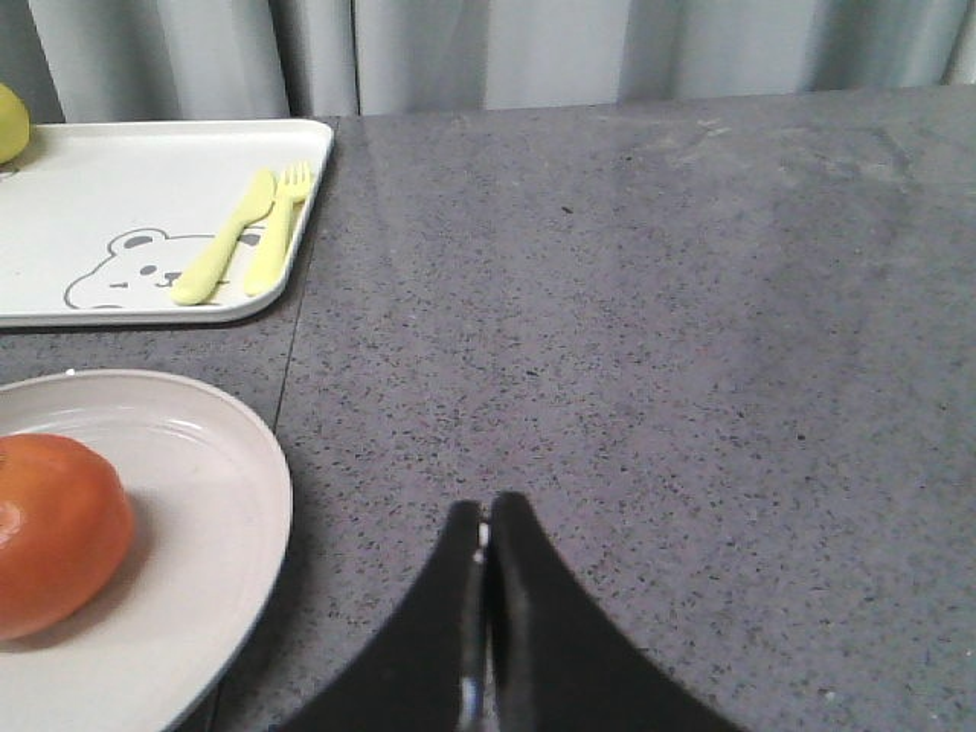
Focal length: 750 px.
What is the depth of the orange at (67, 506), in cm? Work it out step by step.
Physical span ≈ 6.1 cm
Edge pixels: (67, 438), (67, 615)
Span in the image = 615 - 438 = 177 px
Distance = focal length · physical span / span in the image = 750 · 6.1 / 177 = 25.8 cm
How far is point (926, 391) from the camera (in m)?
0.359
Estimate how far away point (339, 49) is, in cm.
62.3
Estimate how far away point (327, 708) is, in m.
0.064
